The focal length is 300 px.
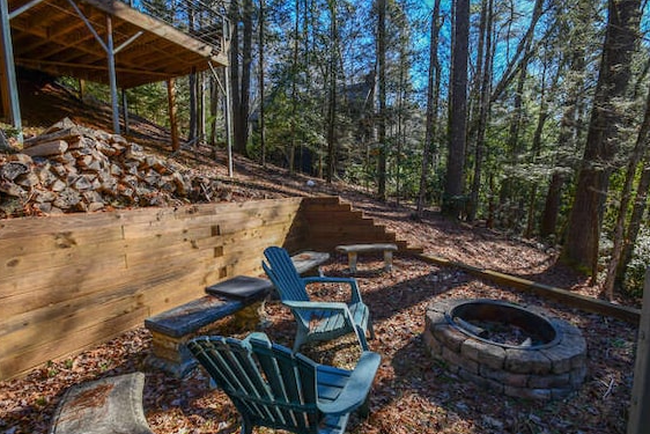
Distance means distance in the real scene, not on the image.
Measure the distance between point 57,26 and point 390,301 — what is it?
7406 mm

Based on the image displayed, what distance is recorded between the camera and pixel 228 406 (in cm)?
205

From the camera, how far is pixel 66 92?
876 centimetres

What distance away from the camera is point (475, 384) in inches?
87.4

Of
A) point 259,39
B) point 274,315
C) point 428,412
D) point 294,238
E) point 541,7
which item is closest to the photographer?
point 428,412

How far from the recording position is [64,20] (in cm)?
542

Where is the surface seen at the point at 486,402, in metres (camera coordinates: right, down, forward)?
(1.14, 1.31, 2.08)

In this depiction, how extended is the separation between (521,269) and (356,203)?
383cm

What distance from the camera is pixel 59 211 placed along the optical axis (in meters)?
2.69

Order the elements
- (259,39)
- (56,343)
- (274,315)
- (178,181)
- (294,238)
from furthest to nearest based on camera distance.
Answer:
1. (259,39)
2. (294,238)
3. (178,181)
4. (274,315)
5. (56,343)

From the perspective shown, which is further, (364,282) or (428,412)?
(364,282)

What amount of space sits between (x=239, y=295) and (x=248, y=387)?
4.30ft

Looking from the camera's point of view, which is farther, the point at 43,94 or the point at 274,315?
the point at 43,94

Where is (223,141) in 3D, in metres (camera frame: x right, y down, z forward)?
(-4.87, -3.63, 14.87)

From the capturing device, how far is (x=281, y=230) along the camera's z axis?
482cm

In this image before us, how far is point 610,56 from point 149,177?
6.93 meters

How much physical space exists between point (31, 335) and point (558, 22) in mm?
10610

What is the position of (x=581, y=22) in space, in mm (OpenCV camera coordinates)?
(4867, -3679, 5511)

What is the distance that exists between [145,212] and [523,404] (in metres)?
3.52

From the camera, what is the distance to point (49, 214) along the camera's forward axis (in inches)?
102

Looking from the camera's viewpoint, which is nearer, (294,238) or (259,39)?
(294,238)

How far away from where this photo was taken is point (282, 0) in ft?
31.0

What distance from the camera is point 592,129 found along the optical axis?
474cm
